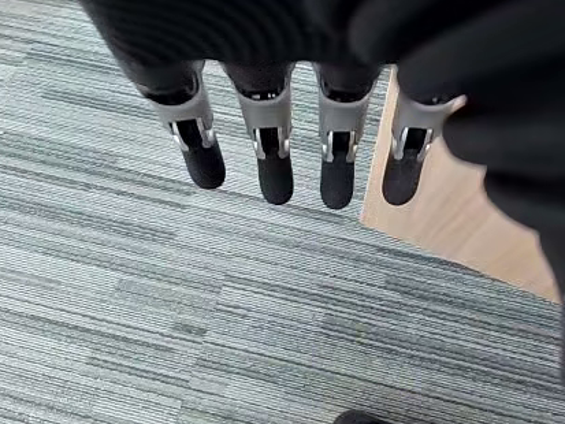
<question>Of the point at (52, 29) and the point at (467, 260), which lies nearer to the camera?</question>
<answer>the point at (467, 260)</answer>
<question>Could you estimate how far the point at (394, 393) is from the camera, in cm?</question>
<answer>49.4 centimeters</answer>
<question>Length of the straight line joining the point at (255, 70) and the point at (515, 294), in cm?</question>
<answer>56.3 centimeters</answer>
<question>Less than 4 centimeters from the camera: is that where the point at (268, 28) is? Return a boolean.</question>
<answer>false</answer>
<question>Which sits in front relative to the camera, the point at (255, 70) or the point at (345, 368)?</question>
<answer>the point at (255, 70)</answer>
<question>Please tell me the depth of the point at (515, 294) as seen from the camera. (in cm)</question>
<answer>53.9 centimeters</answer>
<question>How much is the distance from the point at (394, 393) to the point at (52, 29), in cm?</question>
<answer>87.6 centimeters</answer>
